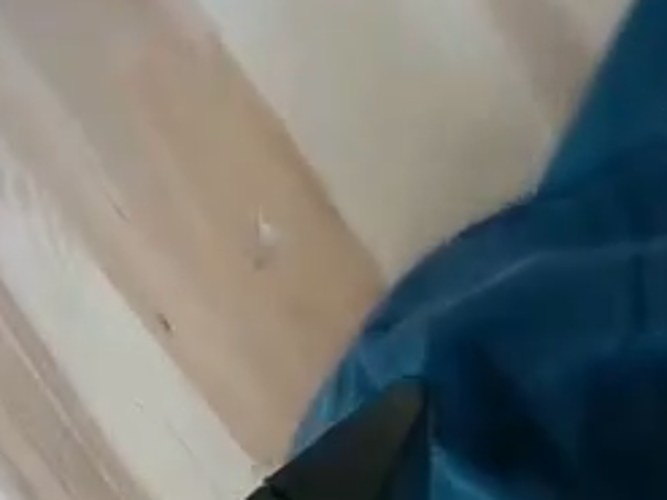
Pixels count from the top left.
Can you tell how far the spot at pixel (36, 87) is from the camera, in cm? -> 17.4 cm
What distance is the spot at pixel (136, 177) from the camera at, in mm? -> 176 mm
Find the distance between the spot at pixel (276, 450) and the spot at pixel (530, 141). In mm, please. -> 81 mm
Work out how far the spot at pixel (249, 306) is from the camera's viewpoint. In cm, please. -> 17.9 cm
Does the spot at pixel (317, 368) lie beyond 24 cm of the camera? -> no
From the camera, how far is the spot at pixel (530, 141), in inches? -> 6.7 in
